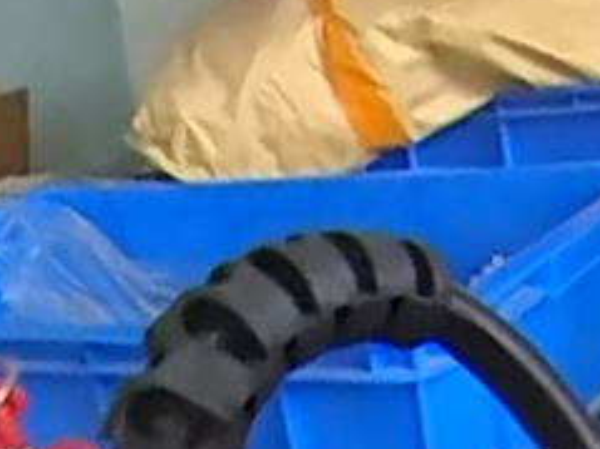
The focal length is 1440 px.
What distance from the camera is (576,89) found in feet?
4.629

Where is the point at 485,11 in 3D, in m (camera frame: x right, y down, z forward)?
(0.186, -0.214, 1.438)

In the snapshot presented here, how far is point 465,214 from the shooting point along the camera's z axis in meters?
1.151

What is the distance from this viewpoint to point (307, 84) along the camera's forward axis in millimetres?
1411

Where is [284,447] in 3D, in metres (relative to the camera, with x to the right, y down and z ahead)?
(-0.007, 0.112, 0.724)

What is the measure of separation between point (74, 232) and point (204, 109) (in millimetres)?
364

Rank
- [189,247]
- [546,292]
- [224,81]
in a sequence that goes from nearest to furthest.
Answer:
[546,292] < [189,247] < [224,81]

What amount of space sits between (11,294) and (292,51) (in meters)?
0.520

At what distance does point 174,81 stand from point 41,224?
1.184 ft

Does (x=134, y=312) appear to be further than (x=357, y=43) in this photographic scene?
No

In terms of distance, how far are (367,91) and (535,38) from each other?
0.184 m

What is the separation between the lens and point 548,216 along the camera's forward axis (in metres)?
1.116

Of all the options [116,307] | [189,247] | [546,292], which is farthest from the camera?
[189,247]

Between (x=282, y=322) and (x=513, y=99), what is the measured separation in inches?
53.49

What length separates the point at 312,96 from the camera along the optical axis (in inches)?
55.62

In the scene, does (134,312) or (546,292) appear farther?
(134,312)

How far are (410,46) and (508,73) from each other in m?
0.108

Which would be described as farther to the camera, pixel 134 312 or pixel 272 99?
pixel 272 99

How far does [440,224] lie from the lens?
117.6 cm

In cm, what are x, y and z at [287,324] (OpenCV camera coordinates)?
(-0.1, 0.7, 10.7)

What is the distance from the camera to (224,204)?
121.0cm

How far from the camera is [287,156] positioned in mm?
1428

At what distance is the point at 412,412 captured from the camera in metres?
0.680
